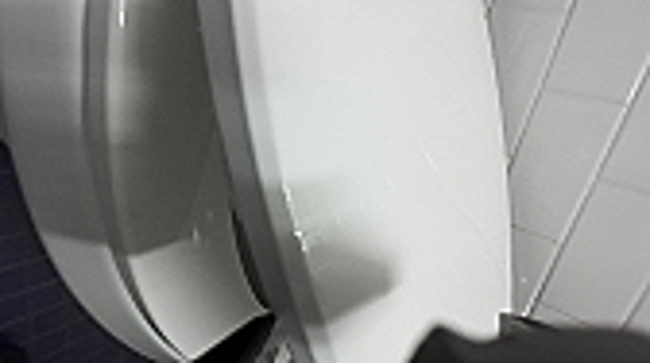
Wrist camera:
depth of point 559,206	17 inches
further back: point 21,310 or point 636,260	point 21,310
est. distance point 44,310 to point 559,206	30 inches
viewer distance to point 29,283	21 inches
